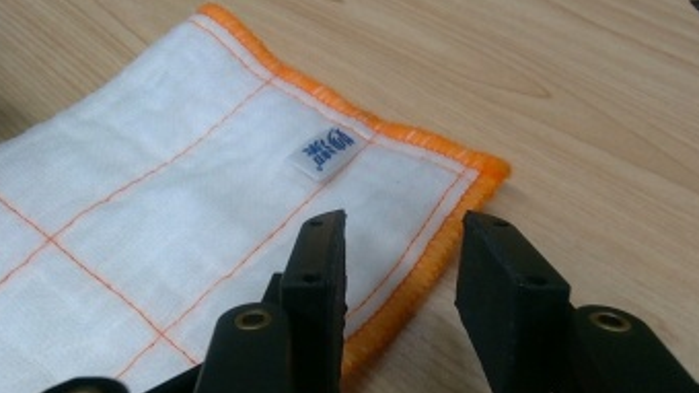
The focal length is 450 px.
Q1. Pulling the cloth at (x=114, y=227) toward the side edge of the photo it's farthest from: left or right? Answer in JSON.
A1. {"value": "right"}

Q2. To slide the cloth at (x=114, y=227) to the horizontal centre of the photo, which way should it move, right or left? Answer in JSON.
A2. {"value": "right"}

